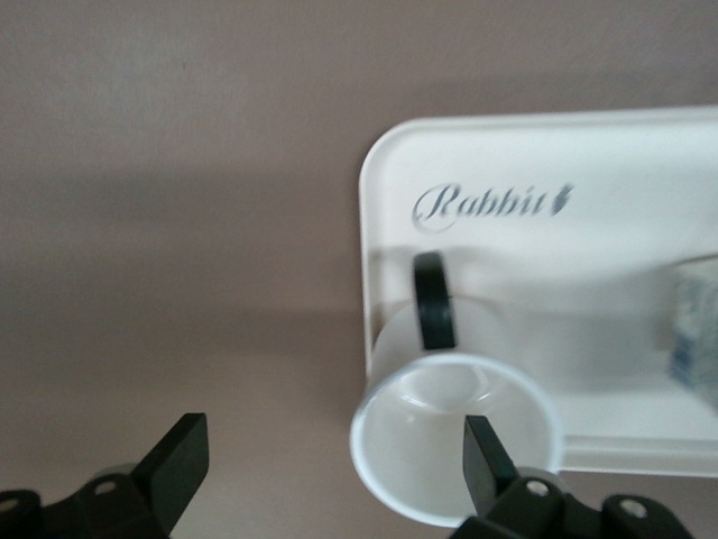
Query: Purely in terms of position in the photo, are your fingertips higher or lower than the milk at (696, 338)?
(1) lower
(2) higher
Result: 1
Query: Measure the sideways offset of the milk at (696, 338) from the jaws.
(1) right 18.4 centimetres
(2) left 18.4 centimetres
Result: 1
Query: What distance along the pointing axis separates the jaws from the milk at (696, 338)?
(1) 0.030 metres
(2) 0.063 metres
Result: 2
